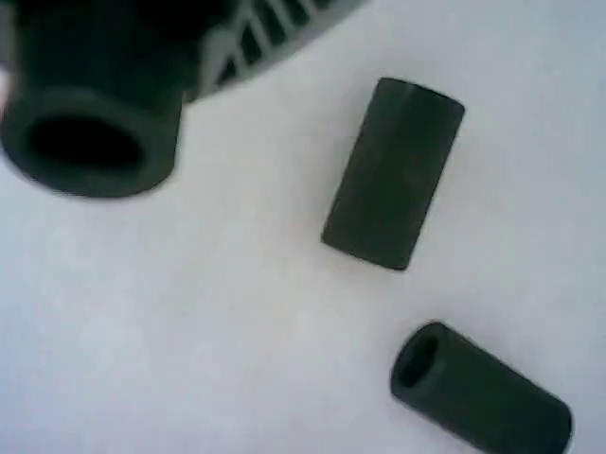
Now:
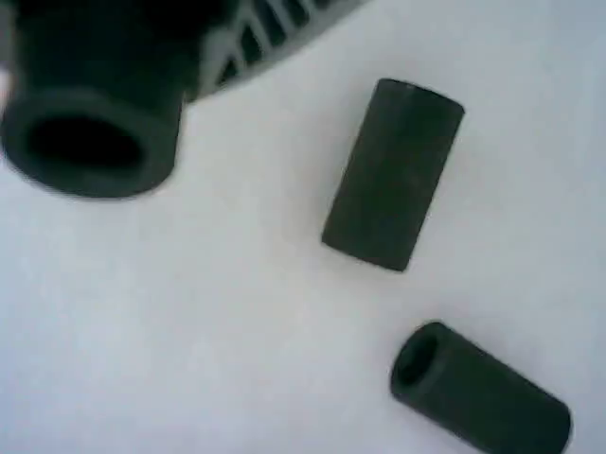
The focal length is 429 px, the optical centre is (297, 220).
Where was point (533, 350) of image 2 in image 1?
[533, 350]
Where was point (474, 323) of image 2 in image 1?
[474, 323]
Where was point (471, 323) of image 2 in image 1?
[470, 323]
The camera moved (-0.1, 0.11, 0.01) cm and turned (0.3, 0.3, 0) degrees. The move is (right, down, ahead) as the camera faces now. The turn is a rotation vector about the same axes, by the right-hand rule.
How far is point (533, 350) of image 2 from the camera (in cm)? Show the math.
Match in image 1: (533, 350)
Lens distortion: small
Corrected for the turn = (533, 350) rotated by (-0.3, -0.3, 0) degrees = (530, 352)
Disparity in x = 530 − 533 = -3 px, too small to triangulate
Depth ≈ 18.4 cm
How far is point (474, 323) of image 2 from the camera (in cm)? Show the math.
Match in image 1: (474, 323)
Lens distortion: small
Corrected for the turn = (474, 323) rotated by (-0.3, -0.3, 0) degrees = (472, 325)
Disparity in x = 472 − 474 = -2 px, too small to triangulate
Depth ≈ 18.9 cm
